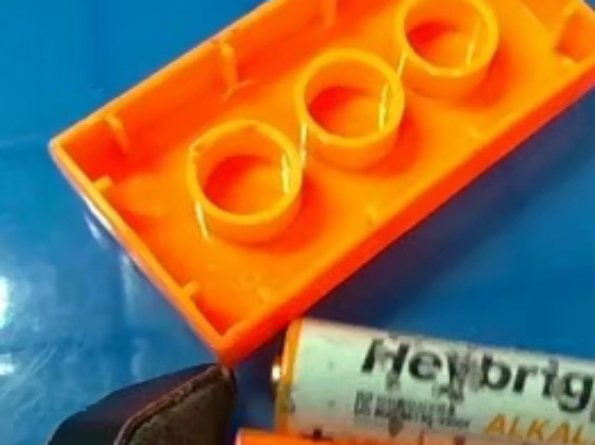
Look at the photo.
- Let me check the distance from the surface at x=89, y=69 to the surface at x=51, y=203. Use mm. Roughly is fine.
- 20mm
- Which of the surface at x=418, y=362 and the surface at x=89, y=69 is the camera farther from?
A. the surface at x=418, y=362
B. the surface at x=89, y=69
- B. the surface at x=89, y=69
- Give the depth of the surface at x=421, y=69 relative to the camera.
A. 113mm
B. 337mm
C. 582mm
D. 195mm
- A. 113mm
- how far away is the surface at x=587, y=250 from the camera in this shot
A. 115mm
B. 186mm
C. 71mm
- A. 115mm
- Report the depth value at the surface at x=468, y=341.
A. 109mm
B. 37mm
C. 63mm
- A. 109mm
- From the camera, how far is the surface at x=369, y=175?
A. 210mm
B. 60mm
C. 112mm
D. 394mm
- C. 112mm
